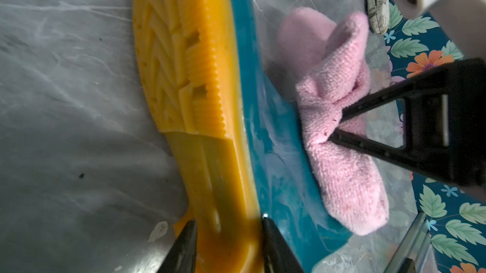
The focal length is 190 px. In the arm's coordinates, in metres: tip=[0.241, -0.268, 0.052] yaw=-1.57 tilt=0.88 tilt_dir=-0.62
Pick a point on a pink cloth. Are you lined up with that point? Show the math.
Pink cloth: pixel (341, 171)
Where the gripper would land if lowered straight down: (232, 227)
Error right in the picture ~ 0.101 m
Error up in the picture ~ 0.024 m
Picture right, in the arm's axes = (cos(yaw), sin(yaw)) = (cos(-1.57), sin(-1.57)) = (0.001, -1.000)
Picture up, in the arm's axes = (-sin(yaw), cos(yaw)) = (1.000, 0.001)
Move = error right * picture right + error up * picture up = 0.101 * (0.001, -1.000) + 0.024 * (1.000, 0.001) = (0.024, -0.101) m
New position = tip + move = (0.241, -0.268) + (0.024, -0.101) = (0.265, -0.369) m
Length of the move = sqrt(0.024**2 + (-0.101)**2) = 0.104 m
Lined up (within 0.02 m)? 0.104 >= 0.02, so no
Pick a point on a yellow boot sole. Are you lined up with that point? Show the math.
Yellow boot sole: pixel (183, 13)
Where the gripper would land if lowered straight down: (232, 227)
Error right in the picture ~ -0.039 m
Error up in the picture ~ 0.083 m
Picture right, in the arm's axes = (cos(yaw), sin(yaw)) = (cos(-1.57), sin(-1.57)) = (0.001, -1.000)
Picture up, in the arm's axes = (-sin(yaw), cos(yaw)) = (1.000, 0.001)
Move = error right * picture right + error up * picture up = -0.039 * (0.001, -1.000) + 0.083 * (1.000, 0.001) = (0.083, 0.039) m
New position = tip + move = (0.241, -0.268) + (0.083, 0.039) = (0.324, -0.229) m
Length of the move = sqrt(0.083**2 + 0.039**2) = 0.092 m
Lined up (within 0.02 m)? 0.092 >= 0.02, so no
